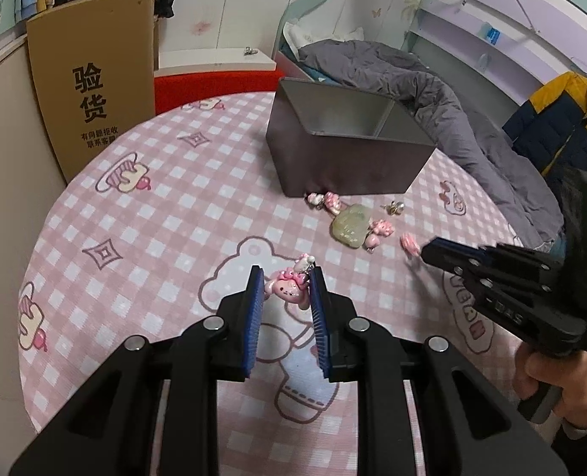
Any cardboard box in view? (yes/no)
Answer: yes
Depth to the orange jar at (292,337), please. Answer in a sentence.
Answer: There isn't an orange jar in this view.
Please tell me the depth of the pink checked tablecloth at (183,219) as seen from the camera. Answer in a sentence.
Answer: I'd say 18.3 centimetres.
